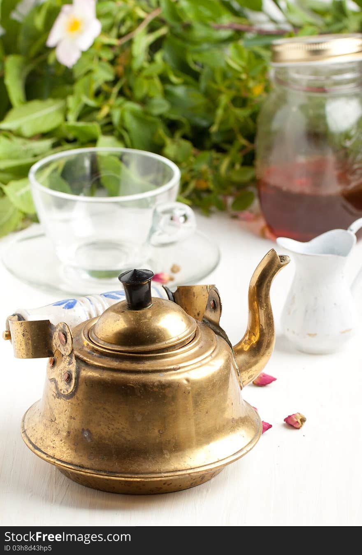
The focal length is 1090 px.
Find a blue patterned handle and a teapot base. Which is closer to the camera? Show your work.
Blue patterned handle: pixel (80, 307), depth ≈ 64.1 cm
Teapot base: pixel (144, 479), depth ≈ 52.0 cm
Comparison: 52.0 < 64.1
Answer: teapot base
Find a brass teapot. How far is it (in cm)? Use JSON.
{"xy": [149, 387], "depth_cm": 52.4}
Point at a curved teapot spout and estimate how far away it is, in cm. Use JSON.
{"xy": [259, 319], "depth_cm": 58.8}
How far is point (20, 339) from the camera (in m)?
0.55
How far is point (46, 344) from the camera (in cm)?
55.5
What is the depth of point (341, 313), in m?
0.69
